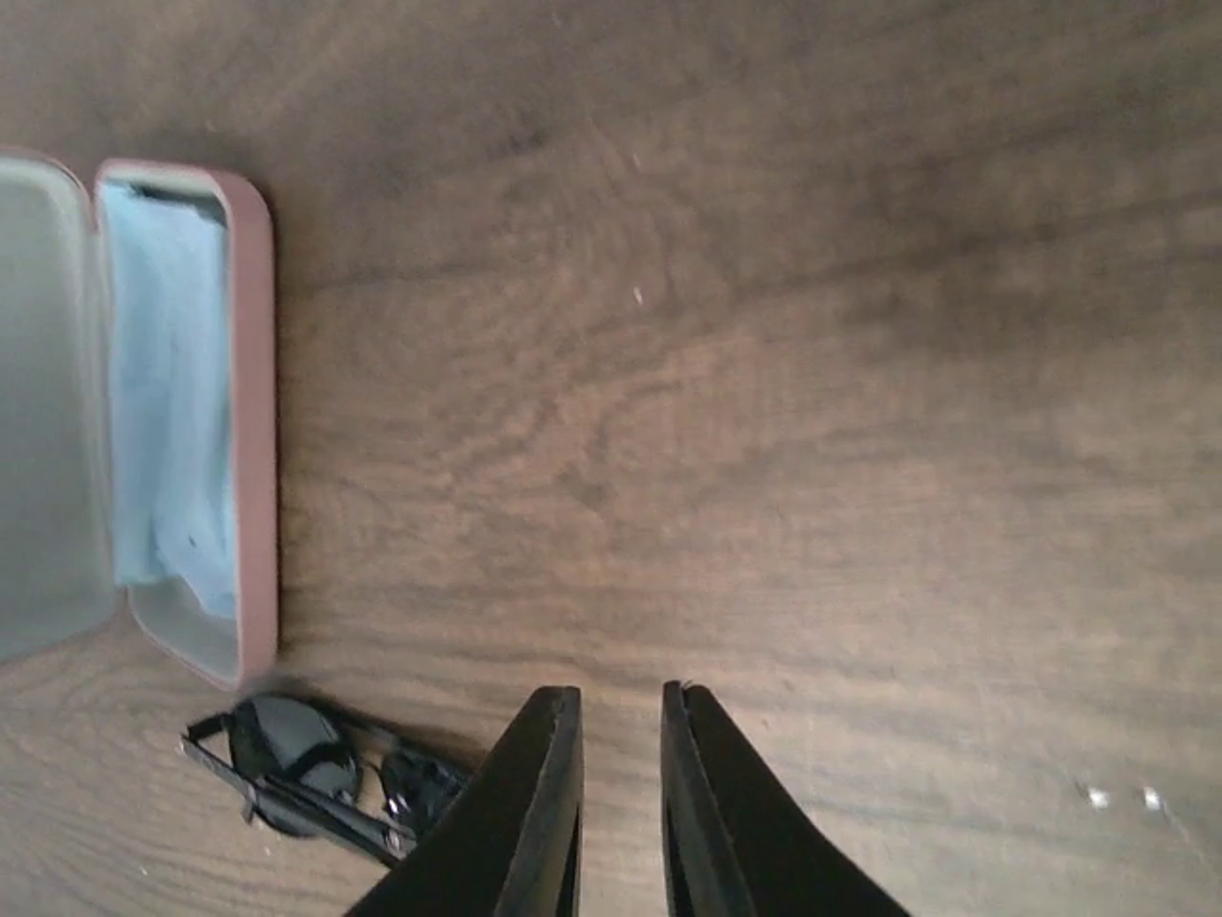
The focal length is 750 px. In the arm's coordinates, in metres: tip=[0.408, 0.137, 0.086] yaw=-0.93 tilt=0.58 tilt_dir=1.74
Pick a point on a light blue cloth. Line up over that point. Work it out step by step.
Light blue cloth: at (172, 467)
Where the gripper would land: (790, 568)
Gap right in the picture ≈ -0.203 m
Gap up in the picture ≈ 0.004 m
Picture right, in the arm's axes = (cos(yaw), sin(yaw)) = (cos(-0.93), sin(-0.93)) = (0.598, -0.802)
Picture up, in the arm's axes = (-sin(yaw), cos(yaw)) = (0.802, 0.598)
Move = gap right * picture right + gap up * picture up = -0.203 * (0.598, -0.802) + 0.004 * (0.802, 0.598) = (-0.118, 0.165) m
New position = tip + move = (0.408, 0.137) + (-0.118, 0.165) = (0.290, 0.302) m
Length of the move = sqrt((-0.118)^2 + 0.165^2) = 0.203 m
Lined up to begin with (within 0.02 m)? 0.203 >= 0.02, so no
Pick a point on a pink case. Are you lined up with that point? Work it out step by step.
Pink case: at (58, 306)
Where the gripper would land: (790, 568)
Gap right in the picture ≈ -0.228 m
Gap up in the picture ≈ 0.056 m
Picture right, in the arm's axes = (cos(yaw), sin(yaw)) = (cos(-0.93), sin(-0.93)) = (0.598, -0.802)
Picture up, in the arm's axes = (-sin(yaw), cos(yaw)) = (0.802, 0.598)
Move = gap right * picture right + gap up * picture up = -0.228 * (0.598, -0.802) + 0.056 * (0.802, 0.598) = (-0.091, 0.216) m
New position = tip + move = (0.408, 0.137) + (-0.091, 0.216) = (0.317, 0.353) m
Length of the move = sqrt((-0.091)^2 + 0.216^2) = 0.234 m
Lined up (within 0.02 m)? 0.234 >= 0.02, so no
